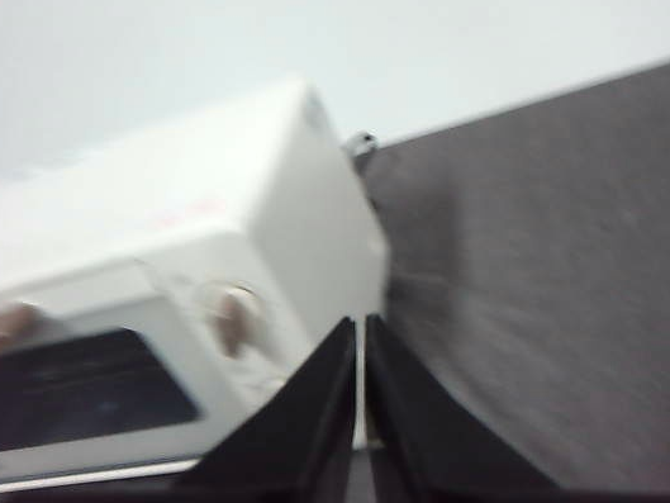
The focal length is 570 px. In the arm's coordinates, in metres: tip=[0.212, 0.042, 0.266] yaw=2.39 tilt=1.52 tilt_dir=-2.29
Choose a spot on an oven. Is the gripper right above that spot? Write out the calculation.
Oven: pixel (156, 300)
Where the gripper would land: below the image
Error right in the image ≈ -0.145 m
Error up in the image ≈ 0.164 m
Image right, in the arm's axes = (cos(yaw), sin(yaw)) = (cos(2.39), sin(2.39)) = (-0.731, 0.683)
Image up, in the arm's axes = (-sin(yaw), cos(yaw)) = (-0.683, -0.731)
Move = error right * image right + error up * image up = -0.145 * (-0.731, 0.683) + 0.164 * (-0.683, -0.731) = (-0.006, -0.219) m
New position = tip + move = (0.212, 0.042) + (-0.006, -0.219) = (0.206, -0.177) m
Distance to move = sqrt((-0.006)^2 + (-0.219)^2) = 0.219 m
Lined up (within 0.02 m)? 0.219 >= 0.02, so no
